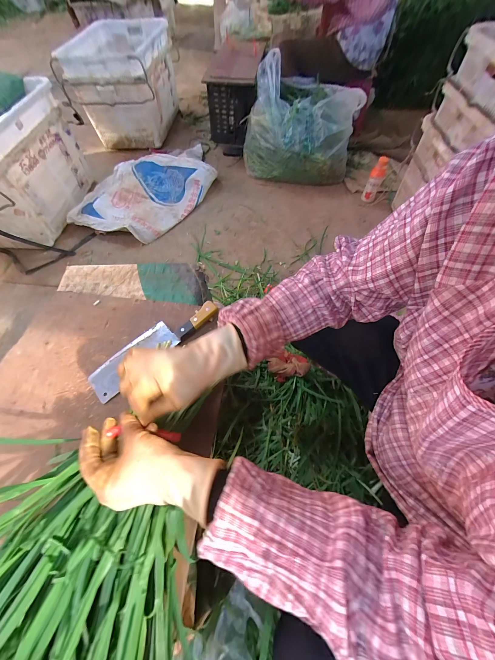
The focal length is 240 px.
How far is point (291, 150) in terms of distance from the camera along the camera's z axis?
1127 mm

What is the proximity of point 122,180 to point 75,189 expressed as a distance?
9.59 inches

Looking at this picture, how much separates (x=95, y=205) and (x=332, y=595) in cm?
146.4

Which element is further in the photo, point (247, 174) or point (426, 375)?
point (247, 174)

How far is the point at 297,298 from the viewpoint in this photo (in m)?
0.334

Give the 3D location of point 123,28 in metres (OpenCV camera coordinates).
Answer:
(-0.716, -1.745, 1.386)

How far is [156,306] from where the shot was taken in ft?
1.694

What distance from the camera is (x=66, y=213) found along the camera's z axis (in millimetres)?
1180

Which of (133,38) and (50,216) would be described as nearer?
(50,216)

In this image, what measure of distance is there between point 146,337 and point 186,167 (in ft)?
3.672

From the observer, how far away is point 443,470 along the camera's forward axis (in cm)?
24.4

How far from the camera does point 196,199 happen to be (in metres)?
1.218

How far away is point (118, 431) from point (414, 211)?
16.87 inches

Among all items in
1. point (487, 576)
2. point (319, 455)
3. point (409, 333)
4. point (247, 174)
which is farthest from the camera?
point (247, 174)

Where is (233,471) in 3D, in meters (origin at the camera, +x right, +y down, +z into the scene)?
(-0.014, 0.144, 0.242)

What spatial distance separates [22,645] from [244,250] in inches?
43.96

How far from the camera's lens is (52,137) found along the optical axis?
1060 millimetres

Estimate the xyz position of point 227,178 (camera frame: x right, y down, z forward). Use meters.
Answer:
(-0.112, -0.830, 1.314)

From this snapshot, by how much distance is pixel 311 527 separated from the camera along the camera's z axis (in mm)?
225

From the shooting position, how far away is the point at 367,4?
1054mm

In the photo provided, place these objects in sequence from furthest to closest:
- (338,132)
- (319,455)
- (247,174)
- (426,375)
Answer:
1. (247,174)
2. (338,132)
3. (319,455)
4. (426,375)

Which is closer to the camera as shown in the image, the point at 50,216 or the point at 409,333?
the point at 409,333

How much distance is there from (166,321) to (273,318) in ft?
0.881
